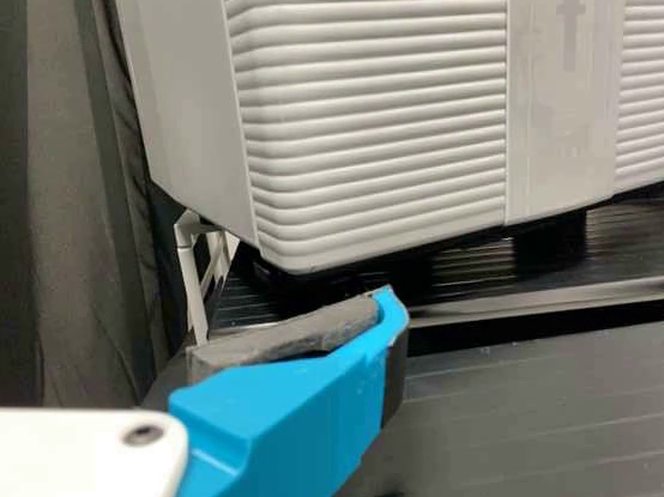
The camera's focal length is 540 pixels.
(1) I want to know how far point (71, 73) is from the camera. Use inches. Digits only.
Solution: 32.6
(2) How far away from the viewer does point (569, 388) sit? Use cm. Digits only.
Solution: 22.7
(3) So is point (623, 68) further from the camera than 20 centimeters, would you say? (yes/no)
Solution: Yes
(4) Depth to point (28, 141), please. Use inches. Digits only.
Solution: 30.5
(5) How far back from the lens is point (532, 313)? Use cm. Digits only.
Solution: 29.8
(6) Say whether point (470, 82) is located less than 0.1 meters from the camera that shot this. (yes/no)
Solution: No
